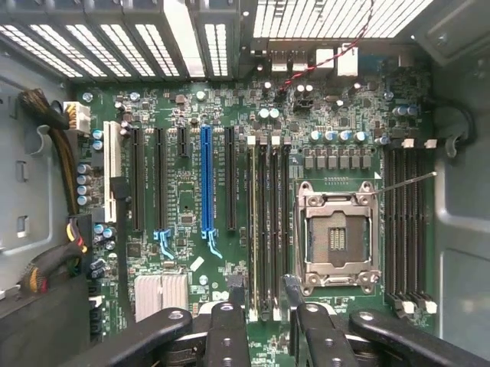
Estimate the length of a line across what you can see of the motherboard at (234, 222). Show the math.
Physical size ≈ 30.4 cm
Endpoints: (94, 231), (432, 210)
Size in pixels = √((432 - 94)² + (231 - 210)²) = 339 px
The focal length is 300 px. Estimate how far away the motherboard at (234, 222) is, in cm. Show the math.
Depth = focal length · physical size / size in pixels = 300 · 30.4 / 339 = 26.9 cm
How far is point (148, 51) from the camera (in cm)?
20.9
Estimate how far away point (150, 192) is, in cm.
26.8
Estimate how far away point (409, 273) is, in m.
0.272
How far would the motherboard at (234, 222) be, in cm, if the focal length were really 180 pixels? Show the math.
Depth = focal length · physical size / size in pixels = 180 · 30.4 / 339 = 16.1 cm
